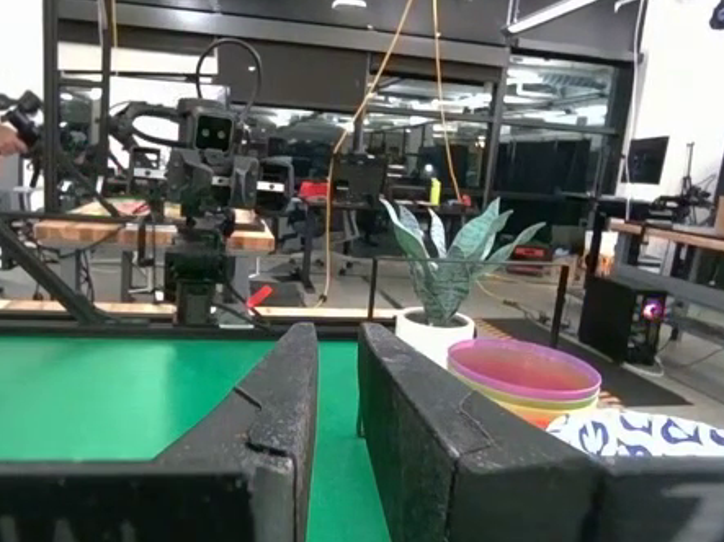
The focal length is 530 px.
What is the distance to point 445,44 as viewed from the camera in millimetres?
4387

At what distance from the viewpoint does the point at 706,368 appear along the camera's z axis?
342.1cm

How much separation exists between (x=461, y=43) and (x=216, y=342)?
4279 mm

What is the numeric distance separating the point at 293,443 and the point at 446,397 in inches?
0.98

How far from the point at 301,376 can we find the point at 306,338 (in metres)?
0.017

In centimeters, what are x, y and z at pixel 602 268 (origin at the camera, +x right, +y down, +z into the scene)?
(175.8, -2.0, 417.9)

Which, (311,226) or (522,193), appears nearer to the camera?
(311,226)

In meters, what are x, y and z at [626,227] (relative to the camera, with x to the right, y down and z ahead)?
(1.678, -0.279, 3.629)

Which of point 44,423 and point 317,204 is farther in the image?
point 317,204

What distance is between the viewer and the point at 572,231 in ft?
16.397

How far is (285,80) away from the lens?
4.248 metres

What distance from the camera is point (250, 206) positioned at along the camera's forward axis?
58.4 centimetres

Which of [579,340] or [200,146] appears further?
[579,340]

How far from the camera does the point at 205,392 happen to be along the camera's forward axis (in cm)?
57.2

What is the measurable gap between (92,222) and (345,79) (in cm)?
305.7

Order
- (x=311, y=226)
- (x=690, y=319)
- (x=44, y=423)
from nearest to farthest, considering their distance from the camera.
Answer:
1. (x=44, y=423)
2. (x=690, y=319)
3. (x=311, y=226)

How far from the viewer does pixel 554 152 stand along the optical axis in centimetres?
485.1

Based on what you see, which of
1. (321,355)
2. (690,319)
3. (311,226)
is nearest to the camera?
(321,355)

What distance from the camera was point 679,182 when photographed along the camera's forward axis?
395.6 cm

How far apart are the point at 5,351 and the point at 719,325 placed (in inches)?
154.92

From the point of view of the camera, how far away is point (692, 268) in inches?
135.35

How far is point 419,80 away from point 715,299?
2649 mm

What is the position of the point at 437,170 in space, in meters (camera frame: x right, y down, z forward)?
(0.623, -0.860, 4.658)
